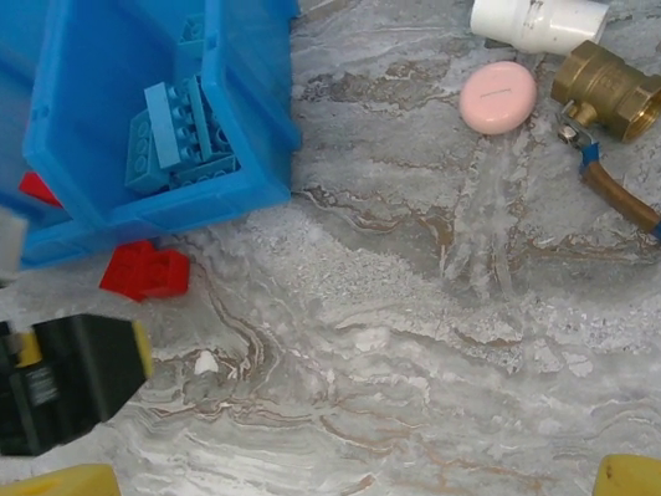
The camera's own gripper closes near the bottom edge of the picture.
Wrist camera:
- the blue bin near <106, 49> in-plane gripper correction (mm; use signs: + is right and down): -201, -89
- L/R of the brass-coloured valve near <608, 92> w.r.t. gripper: right
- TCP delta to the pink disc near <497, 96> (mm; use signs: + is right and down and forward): 94, -57, 267
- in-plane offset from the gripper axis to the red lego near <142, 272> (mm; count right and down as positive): -167, 74
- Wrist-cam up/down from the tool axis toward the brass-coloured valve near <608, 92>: up
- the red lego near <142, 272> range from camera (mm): 385
